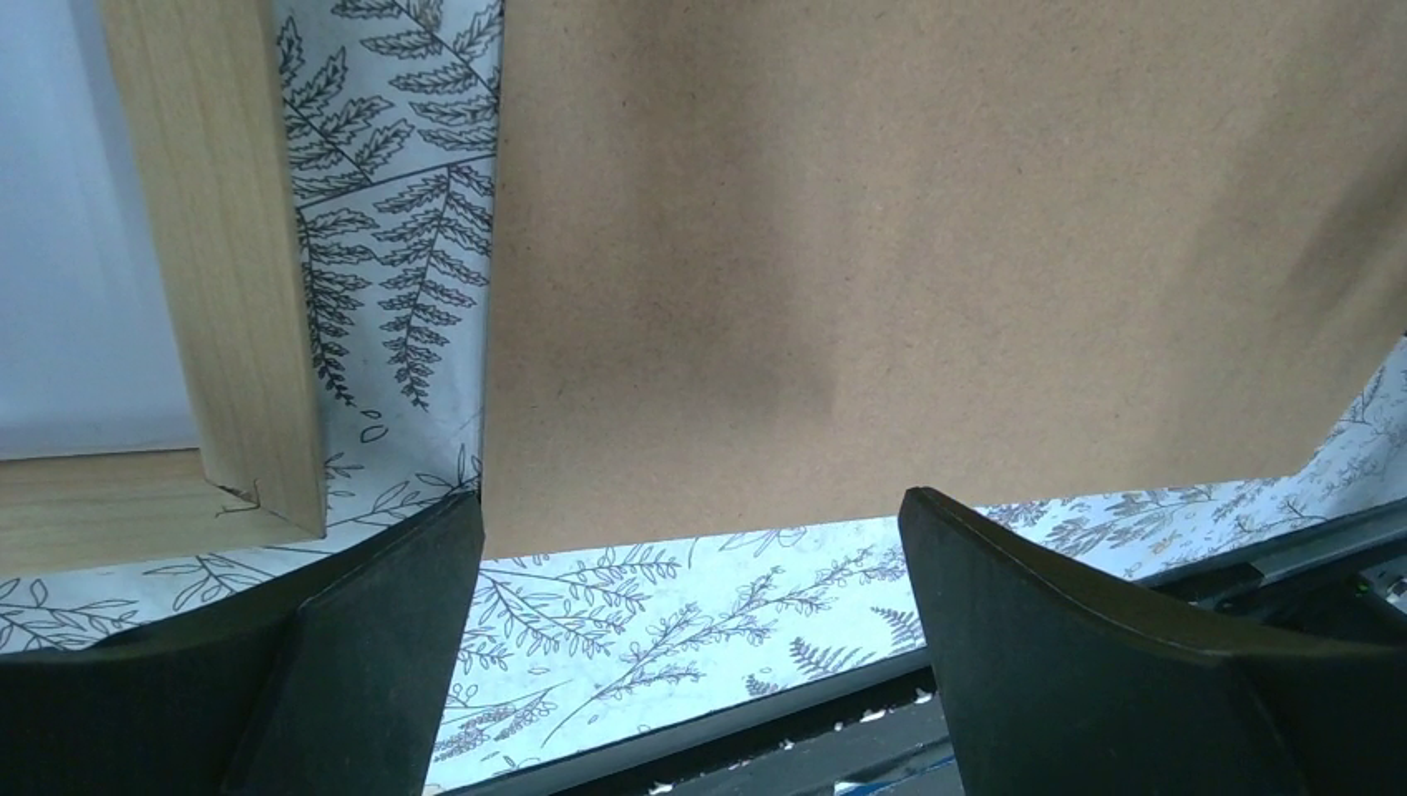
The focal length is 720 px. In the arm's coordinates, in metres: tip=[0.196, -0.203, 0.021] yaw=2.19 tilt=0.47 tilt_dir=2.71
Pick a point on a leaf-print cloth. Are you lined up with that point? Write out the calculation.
Leaf-print cloth: pixel (623, 637)
Where the gripper would land: (668, 449)
Offset right in the picture ≈ -0.015 m
Offset up in the picture ≈ -0.062 m
Picture right, in the arm's axes = (cos(yaw), sin(yaw)) = (cos(2.19), sin(2.19)) = (-0.580, 0.814)
Picture up, in the arm's axes = (-sin(yaw), cos(yaw)) = (-0.814, -0.580)
Move = offset right * picture right + offset up * picture up = -0.015 * (-0.580, 0.814) + (-0.062) * (-0.814, -0.580) = (0.059, 0.024) m
Goal = tip + move = (0.196, -0.203) + (0.059, 0.024) = (0.255, -0.179) m
Length of the move = sqrt(0.059^2 + 0.024^2) = 0.064 m
Lined up (within 0.02 m)? 0.064 >= 0.02, so no
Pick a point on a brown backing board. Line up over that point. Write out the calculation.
Brown backing board: pixel (969, 247)
Where the gripper would land: (668, 449)
Offset right in the picture ≈ 0.074 m
Offset up in the picture ≈ 0.037 m
Picture right, in the arm's axes = (cos(yaw), sin(yaw)) = (cos(2.19), sin(2.19)) = (-0.580, 0.814)
Picture up, in the arm's axes = (-sin(yaw), cos(yaw)) = (-0.814, -0.580)
Move = offset right * picture right + offset up * picture up = 0.074 * (-0.580, 0.814) + 0.037 * (-0.814, -0.580) = (-0.073, 0.039) m
Goal = tip + move = (0.196, -0.203) + (-0.073, 0.039) = (0.123, -0.164) m
Length of the move = sqrt((-0.073)^2 + 0.039^2) = 0.083 m
Lined up before moving (within 0.02 m)? 0.083 >= 0.02, so no
